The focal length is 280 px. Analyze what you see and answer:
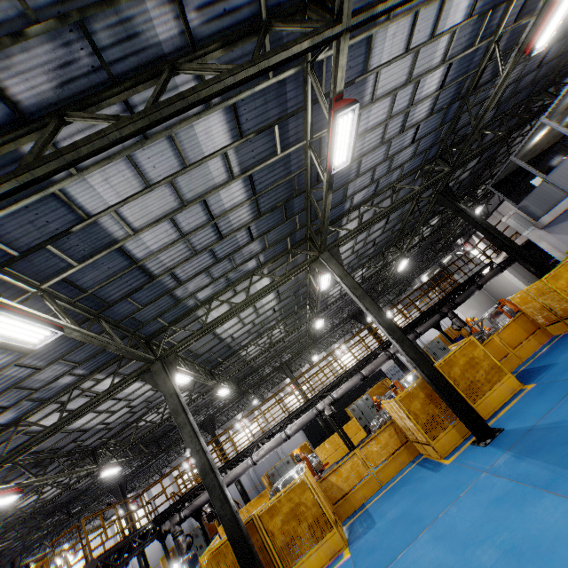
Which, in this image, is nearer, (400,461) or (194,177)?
(194,177)

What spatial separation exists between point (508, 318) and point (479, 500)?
14325 mm

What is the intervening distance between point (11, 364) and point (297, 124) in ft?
32.9

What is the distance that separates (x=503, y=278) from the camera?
2253 centimetres

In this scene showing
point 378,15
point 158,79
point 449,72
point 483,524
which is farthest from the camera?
point 449,72

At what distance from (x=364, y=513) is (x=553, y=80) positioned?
22548 mm

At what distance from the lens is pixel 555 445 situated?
621cm

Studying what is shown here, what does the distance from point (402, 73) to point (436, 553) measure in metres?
11.8

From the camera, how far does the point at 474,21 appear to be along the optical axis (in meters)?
8.32

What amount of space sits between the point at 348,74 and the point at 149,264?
721 cm

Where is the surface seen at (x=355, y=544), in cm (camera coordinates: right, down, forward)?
(210, 767, 836)

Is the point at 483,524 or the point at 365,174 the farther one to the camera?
the point at 365,174

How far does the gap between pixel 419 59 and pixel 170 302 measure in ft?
35.3

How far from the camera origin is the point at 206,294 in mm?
10961

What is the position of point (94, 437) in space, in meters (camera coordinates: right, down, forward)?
(-10.11, 8.17, 15.16)

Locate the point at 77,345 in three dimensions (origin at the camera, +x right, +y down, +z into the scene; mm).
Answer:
(-6409, 1916, 8820)

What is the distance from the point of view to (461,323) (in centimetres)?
1609

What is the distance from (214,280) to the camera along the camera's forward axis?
10.4 meters

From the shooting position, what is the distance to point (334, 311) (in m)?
25.6

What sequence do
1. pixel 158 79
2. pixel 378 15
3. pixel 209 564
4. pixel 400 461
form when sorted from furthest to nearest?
pixel 400 461, pixel 209 564, pixel 378 15, pixel 158 79

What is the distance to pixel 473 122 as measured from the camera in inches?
445

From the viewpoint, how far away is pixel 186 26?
4508 millimetres

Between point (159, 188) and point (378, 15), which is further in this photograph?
point (159, 188)
